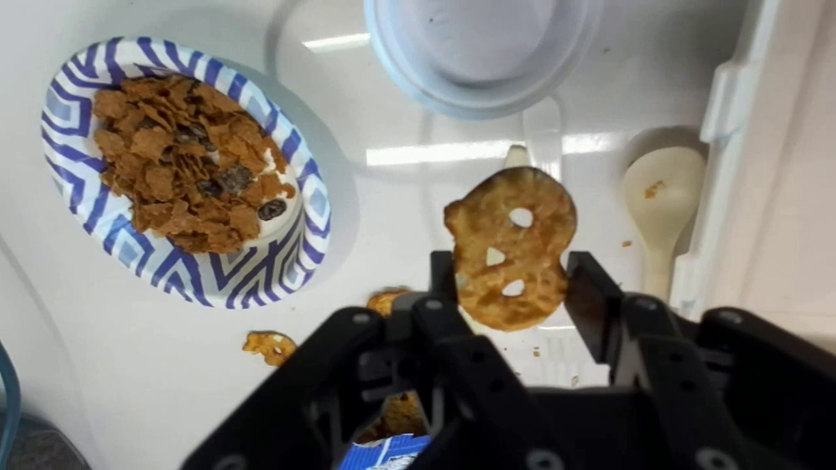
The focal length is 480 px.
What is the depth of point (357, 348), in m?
0.108
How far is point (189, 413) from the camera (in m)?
0.423
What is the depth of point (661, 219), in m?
0.237
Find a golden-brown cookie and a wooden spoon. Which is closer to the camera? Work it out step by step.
Golden-brown cookie: at (512, 224), depth: about 15.7 cm
Wooden spoon: at (663, 195), depth: about 23.1 cm
Depths: 15.7 < 23.1
Closer to the camera: golden-brown cookie
